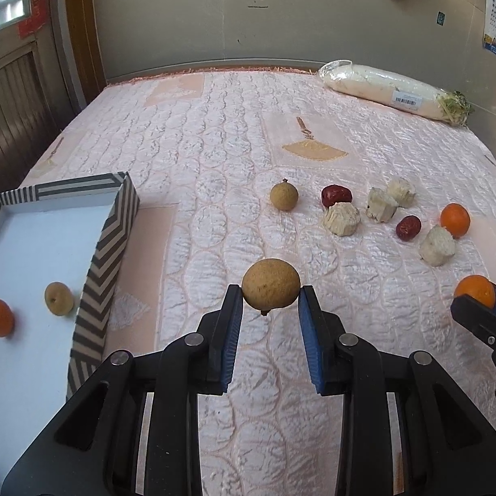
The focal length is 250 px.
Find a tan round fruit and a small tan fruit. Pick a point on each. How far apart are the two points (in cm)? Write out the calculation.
Tan round fruit: at (271, 283), depth: about 11.0 cm
Small tan fruit: at (284, 195), depth: about 19.8 cm
Difference in the image plane: about 5.4 cm
Depth difference = 19.8 - 11.0 = 8.8 cm
Total distance = sqrt(difference in the image plane^2 + depth difference^2) = sqrt(5.4^2 + 8.8^2) = 10.3 cm
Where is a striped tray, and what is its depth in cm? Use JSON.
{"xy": [100, 188], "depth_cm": 18.3}
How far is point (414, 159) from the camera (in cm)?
28.2
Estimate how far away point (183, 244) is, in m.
0.182
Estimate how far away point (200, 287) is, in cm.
16.2
